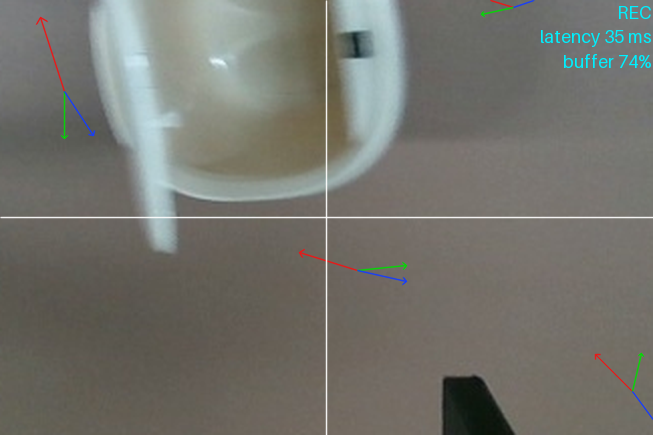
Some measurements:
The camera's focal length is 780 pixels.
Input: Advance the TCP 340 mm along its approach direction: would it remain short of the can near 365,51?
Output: no
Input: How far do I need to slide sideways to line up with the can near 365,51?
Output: right 49 mm
